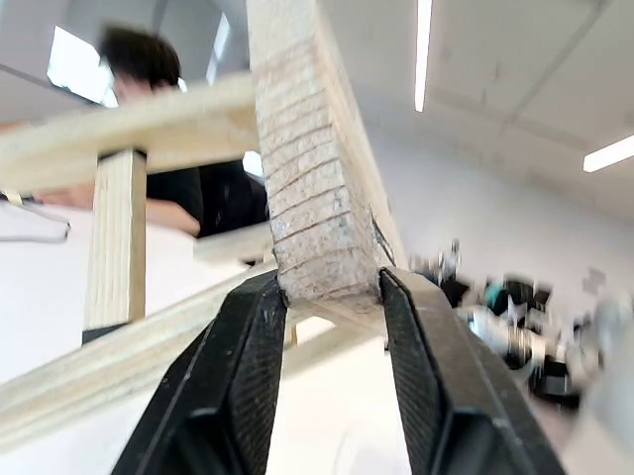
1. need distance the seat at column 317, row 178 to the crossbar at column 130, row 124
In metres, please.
0.116 m
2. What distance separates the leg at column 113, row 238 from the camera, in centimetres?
14.3 cm
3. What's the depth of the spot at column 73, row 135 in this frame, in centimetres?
15.3 cm
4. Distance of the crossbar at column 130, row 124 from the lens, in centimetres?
15.0 cm
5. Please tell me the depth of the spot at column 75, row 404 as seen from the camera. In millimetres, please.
124 mm
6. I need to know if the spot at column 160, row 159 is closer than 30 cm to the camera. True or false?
true
